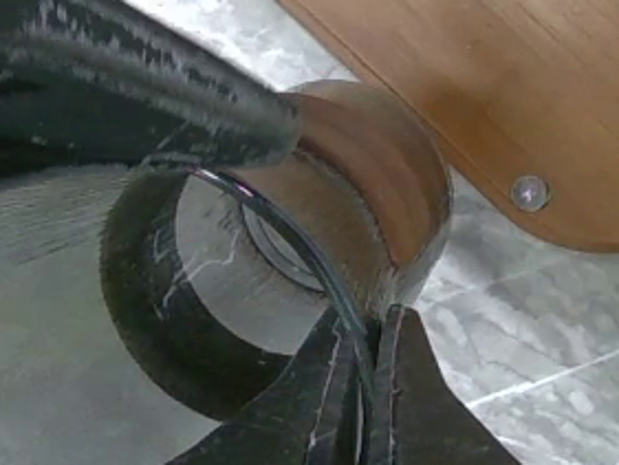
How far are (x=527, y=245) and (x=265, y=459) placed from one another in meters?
0.241

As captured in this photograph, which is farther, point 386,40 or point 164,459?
point 386,40

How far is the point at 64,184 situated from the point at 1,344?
0.033 meters

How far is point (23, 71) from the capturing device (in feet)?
0.280

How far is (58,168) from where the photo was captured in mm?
113

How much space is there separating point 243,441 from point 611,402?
0.250 meters

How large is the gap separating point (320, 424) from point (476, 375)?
0.237 m

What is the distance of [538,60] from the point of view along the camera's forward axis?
0.276 meters

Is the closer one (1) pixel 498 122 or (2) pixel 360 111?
(2) pixel 360 111

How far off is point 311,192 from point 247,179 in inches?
0.71

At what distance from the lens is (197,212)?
20.3 centimetres

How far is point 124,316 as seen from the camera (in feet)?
0.625

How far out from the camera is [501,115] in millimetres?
281

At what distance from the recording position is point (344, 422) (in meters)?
0.098

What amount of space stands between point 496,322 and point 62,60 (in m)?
0.254

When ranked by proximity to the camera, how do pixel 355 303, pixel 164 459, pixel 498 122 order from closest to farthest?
pixel 355 303, pixel 164 459, pixel 498 122

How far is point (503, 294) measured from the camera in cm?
31.4

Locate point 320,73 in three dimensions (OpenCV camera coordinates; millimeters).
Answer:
(5, -59, 323)

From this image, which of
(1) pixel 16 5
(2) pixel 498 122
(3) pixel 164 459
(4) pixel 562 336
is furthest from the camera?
(4) pixel 562 336

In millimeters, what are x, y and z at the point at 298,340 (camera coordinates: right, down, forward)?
(-2, 25, 205)

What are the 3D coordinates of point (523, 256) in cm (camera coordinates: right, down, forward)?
(7.8, 0.9, 31.0)

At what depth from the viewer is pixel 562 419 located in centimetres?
31.3

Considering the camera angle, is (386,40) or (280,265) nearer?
(280,265)
